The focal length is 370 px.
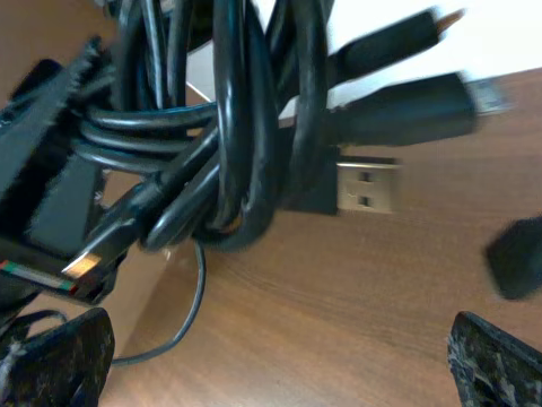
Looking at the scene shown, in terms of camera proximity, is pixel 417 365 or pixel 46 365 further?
pixel 417 365

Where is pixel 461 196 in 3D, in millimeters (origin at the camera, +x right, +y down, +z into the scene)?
(256, -10, 485)

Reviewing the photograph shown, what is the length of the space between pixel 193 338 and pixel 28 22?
2.405 ft

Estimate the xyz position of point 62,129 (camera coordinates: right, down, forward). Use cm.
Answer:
(-7.8, -2.8, 13.8)

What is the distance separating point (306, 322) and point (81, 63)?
1.643 ft

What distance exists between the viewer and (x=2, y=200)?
14.1 centimetres

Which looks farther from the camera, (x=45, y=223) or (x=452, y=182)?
(x=452, y=182)

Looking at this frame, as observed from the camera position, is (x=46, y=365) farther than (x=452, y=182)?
No

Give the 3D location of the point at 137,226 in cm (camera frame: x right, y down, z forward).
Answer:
(-4.0, 0.7, 11.0)

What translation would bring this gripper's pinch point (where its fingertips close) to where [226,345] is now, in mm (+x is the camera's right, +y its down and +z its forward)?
(-82, 219, 564)

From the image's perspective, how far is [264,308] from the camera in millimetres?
640

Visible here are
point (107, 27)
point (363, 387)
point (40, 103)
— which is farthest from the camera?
point (107, 27)

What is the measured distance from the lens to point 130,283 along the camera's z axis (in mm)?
913

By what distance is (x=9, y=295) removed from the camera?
0.560ft

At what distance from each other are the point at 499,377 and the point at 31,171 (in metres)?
0.162

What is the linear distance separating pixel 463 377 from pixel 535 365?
2.2 cm

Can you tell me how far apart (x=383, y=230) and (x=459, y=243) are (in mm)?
115

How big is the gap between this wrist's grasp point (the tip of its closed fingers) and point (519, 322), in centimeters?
38.1

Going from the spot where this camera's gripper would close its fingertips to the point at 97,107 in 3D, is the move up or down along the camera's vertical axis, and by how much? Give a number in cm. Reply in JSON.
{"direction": "up", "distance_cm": 6.9}

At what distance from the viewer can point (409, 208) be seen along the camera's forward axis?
0.532 metres

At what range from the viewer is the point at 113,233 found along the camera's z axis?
4.51 inches

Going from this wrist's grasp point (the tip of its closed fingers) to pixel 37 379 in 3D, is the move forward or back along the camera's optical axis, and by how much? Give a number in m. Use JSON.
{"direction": "back", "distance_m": 0.028}

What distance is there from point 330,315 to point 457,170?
0.908ft

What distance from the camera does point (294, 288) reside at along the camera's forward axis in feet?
2.008

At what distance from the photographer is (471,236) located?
447 millimetres

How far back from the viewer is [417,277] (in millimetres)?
471

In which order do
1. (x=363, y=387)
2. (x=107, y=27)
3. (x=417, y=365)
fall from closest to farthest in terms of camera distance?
(x=417, y=365) < (x=363, y=387) < (x=107, y=27)
